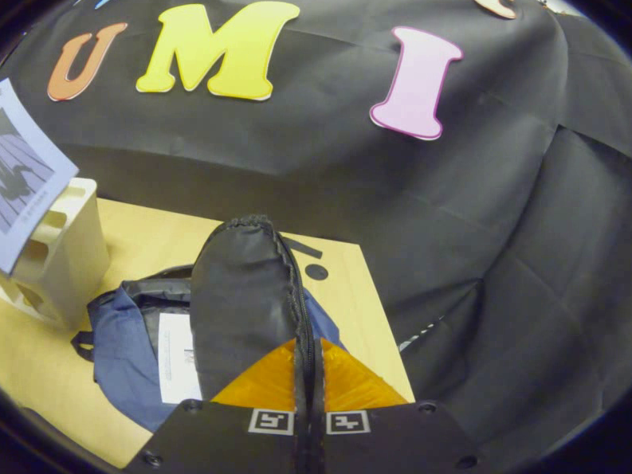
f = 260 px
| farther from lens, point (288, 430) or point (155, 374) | point (155, 374) |
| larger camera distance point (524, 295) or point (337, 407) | point (524, 295) |
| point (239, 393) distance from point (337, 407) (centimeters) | 3.8 |
